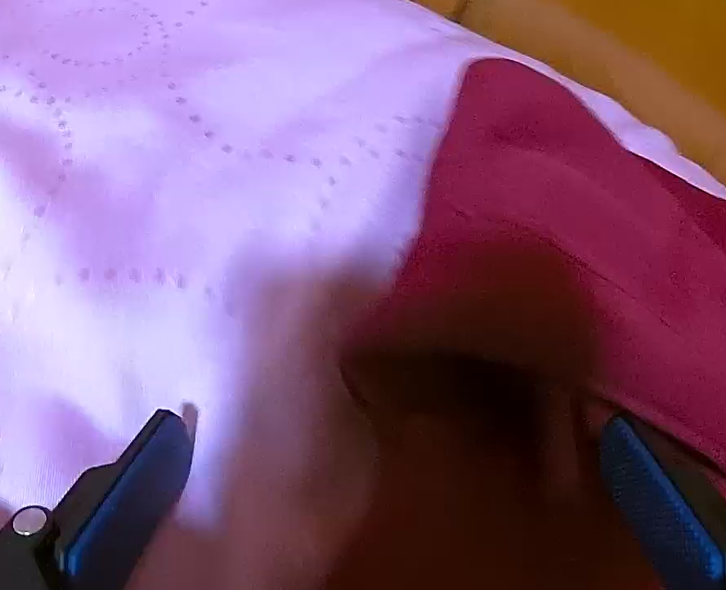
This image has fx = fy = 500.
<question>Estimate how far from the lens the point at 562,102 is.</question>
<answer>Approximately 6.7 inches.</answer>
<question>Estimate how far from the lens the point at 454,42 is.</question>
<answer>Approximately 10.3 inches.</answer>
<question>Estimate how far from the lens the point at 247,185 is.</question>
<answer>Approximately 6.2 inches.</answer>
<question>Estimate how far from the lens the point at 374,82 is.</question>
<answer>Approximately 8.3 inches.</answer>
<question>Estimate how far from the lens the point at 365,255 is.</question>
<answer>Approximately 6.0 inches.</answer>
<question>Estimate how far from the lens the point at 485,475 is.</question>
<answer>Approximately 4.3 inches.</answer>
